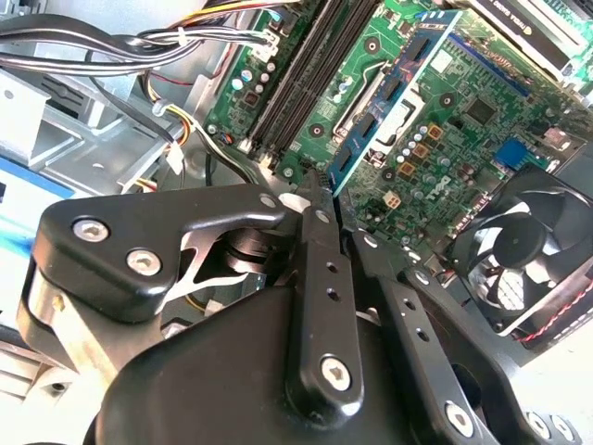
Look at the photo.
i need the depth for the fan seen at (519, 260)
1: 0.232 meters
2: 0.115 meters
1
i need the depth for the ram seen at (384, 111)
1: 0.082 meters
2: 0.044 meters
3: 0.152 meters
3
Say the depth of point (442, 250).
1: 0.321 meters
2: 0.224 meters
1
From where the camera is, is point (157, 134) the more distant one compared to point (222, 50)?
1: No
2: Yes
1
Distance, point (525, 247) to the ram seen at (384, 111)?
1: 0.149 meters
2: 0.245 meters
1
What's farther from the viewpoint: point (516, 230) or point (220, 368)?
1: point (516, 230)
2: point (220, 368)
1
